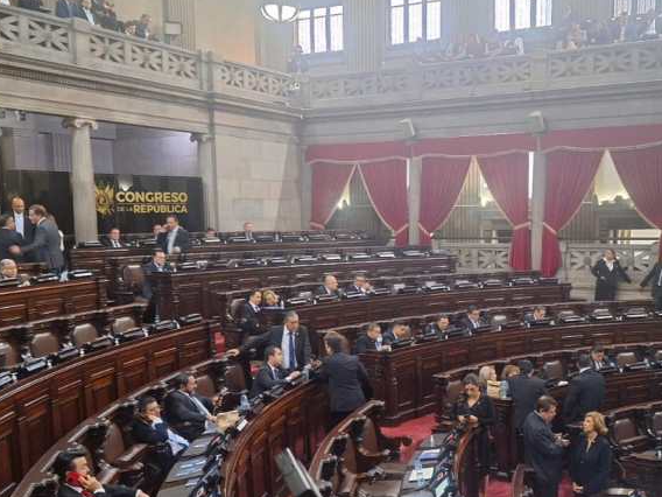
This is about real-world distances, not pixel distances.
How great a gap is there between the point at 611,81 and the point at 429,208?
16.5 feet

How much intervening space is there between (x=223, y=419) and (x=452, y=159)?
11.8 meters

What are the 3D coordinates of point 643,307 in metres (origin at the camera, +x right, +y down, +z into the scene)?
(5.62, 1.06, 13.01)

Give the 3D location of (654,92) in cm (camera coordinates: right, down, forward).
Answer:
(671, -322, 1521)

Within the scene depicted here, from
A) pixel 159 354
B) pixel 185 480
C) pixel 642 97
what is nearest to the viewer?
pixel 185 480

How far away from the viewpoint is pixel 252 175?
18.4m

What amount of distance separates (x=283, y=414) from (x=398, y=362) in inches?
92.4

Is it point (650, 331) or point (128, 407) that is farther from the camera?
point (650, 331)

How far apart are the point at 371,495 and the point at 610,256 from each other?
10.8 metres

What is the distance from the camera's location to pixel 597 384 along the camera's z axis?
858 cm

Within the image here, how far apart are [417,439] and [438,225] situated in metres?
9.46

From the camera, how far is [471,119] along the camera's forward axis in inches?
688

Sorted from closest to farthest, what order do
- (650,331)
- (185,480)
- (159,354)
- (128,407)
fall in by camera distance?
(185,480), (128,407), (159,354), (650,331)

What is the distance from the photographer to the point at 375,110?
18539mm

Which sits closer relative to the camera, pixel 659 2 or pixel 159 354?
pixel 159 354

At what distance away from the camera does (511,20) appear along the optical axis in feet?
65.2

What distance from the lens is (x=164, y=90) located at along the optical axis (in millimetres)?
16143

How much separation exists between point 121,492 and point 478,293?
31.1ft

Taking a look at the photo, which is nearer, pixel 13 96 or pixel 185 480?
pixel 185 480

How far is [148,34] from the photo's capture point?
16734mm

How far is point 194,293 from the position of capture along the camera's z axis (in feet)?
38.8

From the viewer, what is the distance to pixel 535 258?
16.7 metres

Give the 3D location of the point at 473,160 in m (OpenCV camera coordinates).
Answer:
(3.37, -2.05, 17.48)
